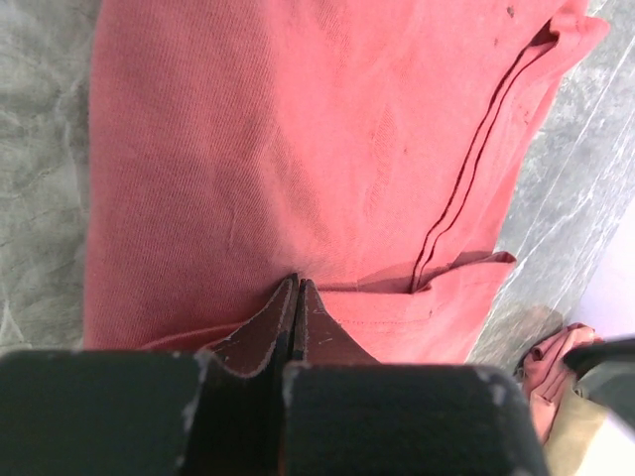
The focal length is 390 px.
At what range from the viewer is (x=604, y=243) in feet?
1.884

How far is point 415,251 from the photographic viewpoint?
0.205 m

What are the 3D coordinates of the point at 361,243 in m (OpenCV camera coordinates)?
(0.020, 0.001, 0.170)

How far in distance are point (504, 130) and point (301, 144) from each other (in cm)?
13.6

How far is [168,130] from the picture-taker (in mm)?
95

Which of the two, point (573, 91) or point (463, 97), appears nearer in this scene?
point (463, 97)

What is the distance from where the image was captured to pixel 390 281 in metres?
0.200

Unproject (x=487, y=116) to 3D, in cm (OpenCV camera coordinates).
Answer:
(8.5, -6.2, 19.2)

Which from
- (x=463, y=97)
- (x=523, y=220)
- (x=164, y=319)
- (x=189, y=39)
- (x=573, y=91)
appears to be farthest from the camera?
(x=523, y=220)

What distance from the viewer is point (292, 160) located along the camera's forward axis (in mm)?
123

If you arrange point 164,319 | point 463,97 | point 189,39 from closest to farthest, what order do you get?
point 189,39
point 164,319
point 463,97

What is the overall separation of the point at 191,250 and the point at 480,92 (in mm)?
153

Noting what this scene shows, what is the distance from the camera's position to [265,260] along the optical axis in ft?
0.431

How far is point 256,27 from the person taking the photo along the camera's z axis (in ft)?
0.318

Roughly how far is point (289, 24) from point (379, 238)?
0.331 ft

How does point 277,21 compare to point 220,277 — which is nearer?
point 277,21

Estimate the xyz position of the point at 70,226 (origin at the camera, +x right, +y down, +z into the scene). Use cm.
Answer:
(-6.3, -0.4, 10.0)

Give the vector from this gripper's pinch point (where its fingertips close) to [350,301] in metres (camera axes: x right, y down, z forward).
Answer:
(0.022, 0.011, 0.030)

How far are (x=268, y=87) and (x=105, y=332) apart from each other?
3.23 inches

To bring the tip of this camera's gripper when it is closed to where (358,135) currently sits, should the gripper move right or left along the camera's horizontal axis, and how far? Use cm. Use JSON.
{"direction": "right", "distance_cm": 2.2}

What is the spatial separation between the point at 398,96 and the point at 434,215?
0.072 metres

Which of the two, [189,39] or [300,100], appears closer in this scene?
[189,39]

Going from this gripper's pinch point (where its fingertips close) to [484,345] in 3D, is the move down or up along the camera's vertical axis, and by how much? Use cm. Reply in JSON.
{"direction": "down", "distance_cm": 8.5}

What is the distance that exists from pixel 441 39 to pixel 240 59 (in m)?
0.092

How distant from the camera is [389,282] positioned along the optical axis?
200 millimetres

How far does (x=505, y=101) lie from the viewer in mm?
193

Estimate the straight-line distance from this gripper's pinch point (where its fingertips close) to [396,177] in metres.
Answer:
0.064
